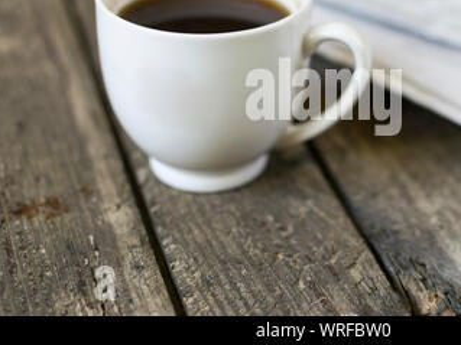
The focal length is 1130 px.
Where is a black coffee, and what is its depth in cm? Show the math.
Position in the image: (203, 10)
Edge pixels: (120, 10), (286, 10)
Span in the image = 286 − 120 = 166 px
Real span ≈ 6.7 cm
Depth = focal length × real span / span in the image = 1130 × 6.7 / 166 = 45.6 cm
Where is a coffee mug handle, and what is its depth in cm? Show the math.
Position in the image: (349, 91)
Edge pixels: (305, 140), (351, 28)
Span in the image = √((351 − 305)² + (140 − 28)²) = 121 px
Real span ≈ 4.8 cm
Depth = focal length × real span / span in the image = 1130 × 4.8 / 121 = 44.8 cm
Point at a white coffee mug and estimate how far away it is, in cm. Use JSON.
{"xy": [210, 65], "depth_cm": 40.3}
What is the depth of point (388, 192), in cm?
45.3
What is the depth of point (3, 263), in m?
0.406
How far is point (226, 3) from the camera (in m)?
0.457
